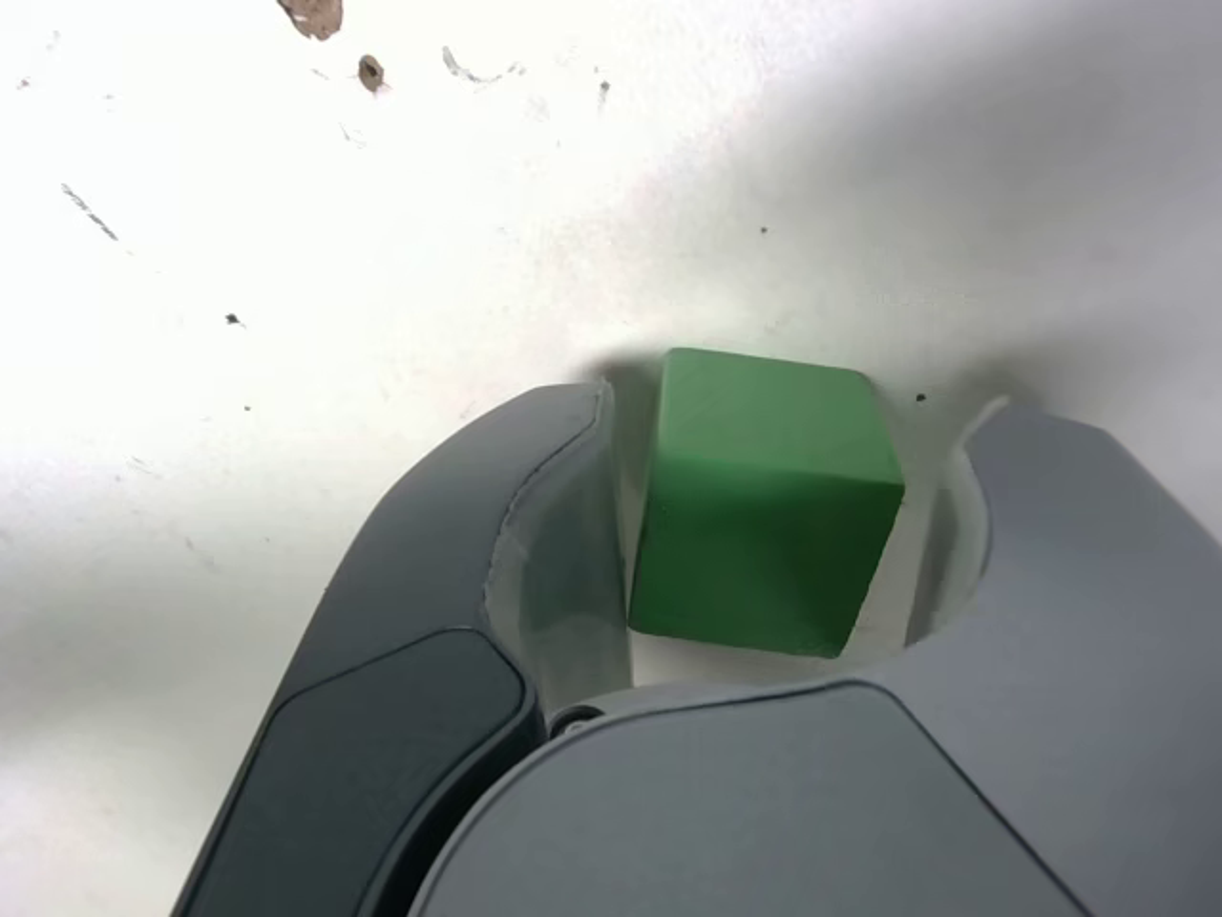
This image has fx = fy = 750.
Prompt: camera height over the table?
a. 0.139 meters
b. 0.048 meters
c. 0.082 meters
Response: a

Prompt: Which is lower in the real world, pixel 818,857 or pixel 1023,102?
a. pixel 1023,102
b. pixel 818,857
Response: a

